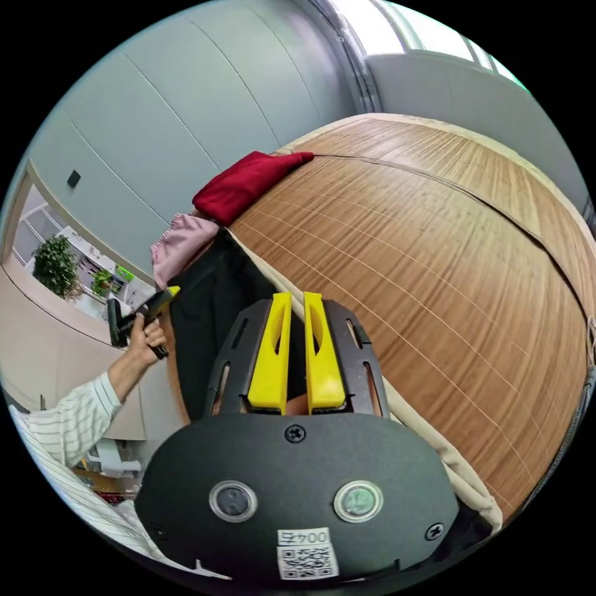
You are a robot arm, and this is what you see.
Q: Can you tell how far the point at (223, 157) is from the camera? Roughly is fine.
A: Approx. 39 in
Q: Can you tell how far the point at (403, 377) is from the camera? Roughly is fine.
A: Approx. 7 in
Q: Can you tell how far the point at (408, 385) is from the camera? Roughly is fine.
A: Approx. 7 in
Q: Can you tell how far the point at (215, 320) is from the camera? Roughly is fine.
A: Approx. 12 in
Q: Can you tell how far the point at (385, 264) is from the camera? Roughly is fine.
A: Approx. 10 in
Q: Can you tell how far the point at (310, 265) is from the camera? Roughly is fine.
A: Approx. 12 in
